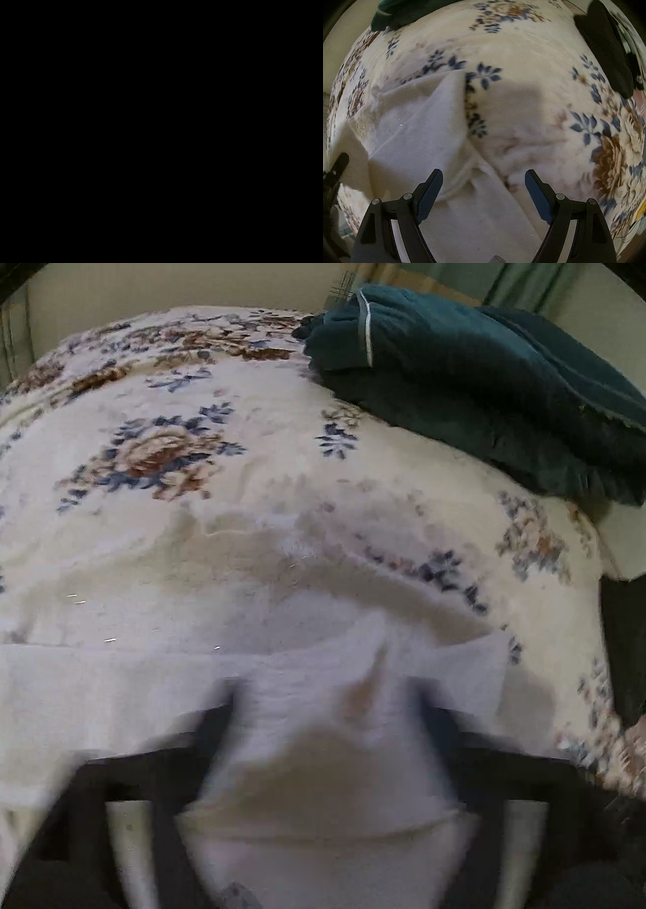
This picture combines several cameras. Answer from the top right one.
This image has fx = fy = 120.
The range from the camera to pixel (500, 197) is 6.0 in.
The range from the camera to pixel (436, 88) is 6.4 in.
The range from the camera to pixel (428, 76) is 6.6 in.
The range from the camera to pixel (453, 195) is 6.2 in.
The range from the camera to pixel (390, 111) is 7.1 in.
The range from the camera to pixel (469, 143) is 6.2 in.
